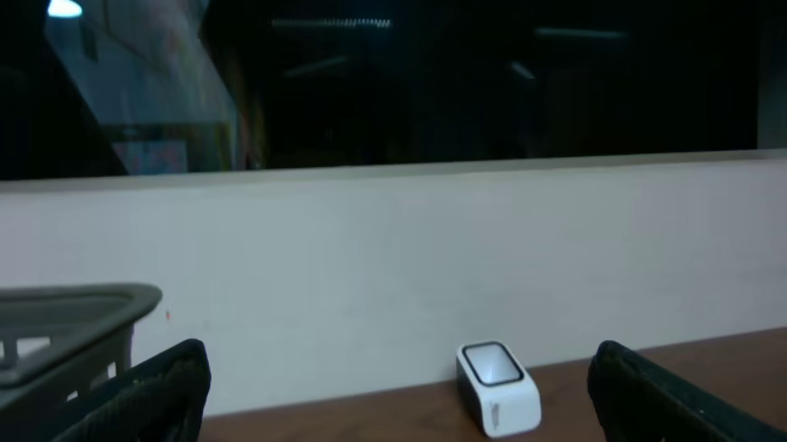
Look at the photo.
**What's the straight-line gap from fingertip to the large grey slatted basket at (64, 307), in millimetres? Number only.**
355

